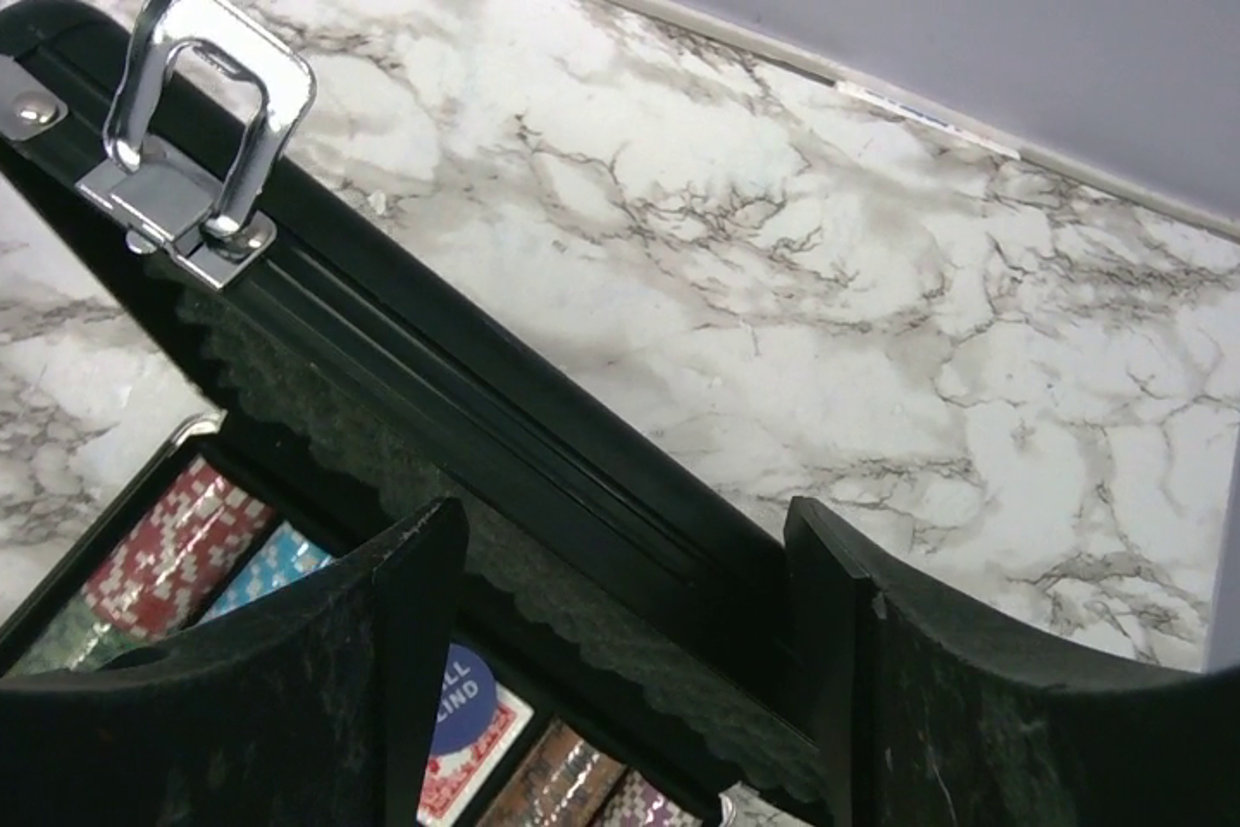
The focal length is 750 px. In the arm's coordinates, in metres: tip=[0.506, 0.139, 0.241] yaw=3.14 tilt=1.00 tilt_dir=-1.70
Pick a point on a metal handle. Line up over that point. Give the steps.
Metal handle: pixel (164, 35)
Where the gripper would land: (627, 512)
Offset right in the image ≈ -0.073 m
Offset up in the image ≈ 0.071 m
Image right, in the arm's axes = (cos(yaw), sin(yaw)) = (cos(3.14), sin(3.14)) = (-1.000, 0.002)
Image up, in the arm's axes = (-sin(yaw), cos(yaw)) = (-0.002, -1.000)
Move = offset right * image right + offset up * image up = -0.073 * (-1.000, 0.002) + 0.071 * (-0.002, -1.000) = (0.073, -0.071) m
New position = tip + move = (0.506, 0.139) + (0.073, -0.071) = (0.579, 0.068) m
Length of the move = sqrt(0.073^2 + (-0.071)^2) = 0.102 m
Lined up to begin with (within 0.02 m)? 0.102 >= 0.02, so no
